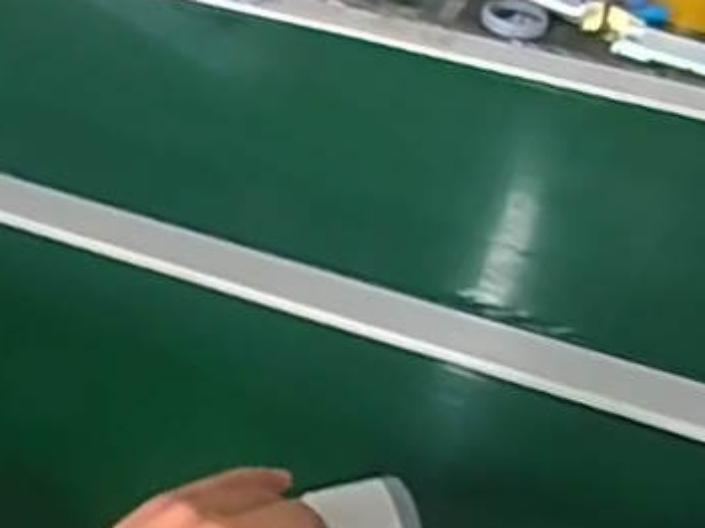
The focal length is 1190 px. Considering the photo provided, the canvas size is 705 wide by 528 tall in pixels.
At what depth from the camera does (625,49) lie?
1068 millimetres

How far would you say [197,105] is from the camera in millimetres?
1150

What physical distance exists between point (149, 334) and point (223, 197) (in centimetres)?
40.3

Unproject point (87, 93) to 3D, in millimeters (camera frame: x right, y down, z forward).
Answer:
(-277, -178, 1219)

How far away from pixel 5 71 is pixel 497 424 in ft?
2.445

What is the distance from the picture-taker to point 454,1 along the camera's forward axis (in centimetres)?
115.5

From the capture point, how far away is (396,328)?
82.3 centimetres

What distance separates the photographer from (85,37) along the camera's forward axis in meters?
1.203

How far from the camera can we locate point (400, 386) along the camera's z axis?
0.791 m

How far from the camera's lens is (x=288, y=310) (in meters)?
0.820

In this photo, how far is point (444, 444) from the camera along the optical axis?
0.758 meters

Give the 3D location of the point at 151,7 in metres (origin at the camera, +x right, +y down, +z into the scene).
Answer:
(-0.198, -0.253, 1.147)

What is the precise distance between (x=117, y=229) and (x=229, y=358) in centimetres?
12.9

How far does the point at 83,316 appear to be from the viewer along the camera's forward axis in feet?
2.508

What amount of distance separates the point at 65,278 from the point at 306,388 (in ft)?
0.565

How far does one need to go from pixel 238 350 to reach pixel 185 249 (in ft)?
0.292

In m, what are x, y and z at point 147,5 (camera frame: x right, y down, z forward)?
(-0.203, -0.257, 1.153)

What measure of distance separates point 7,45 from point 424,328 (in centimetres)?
66.1
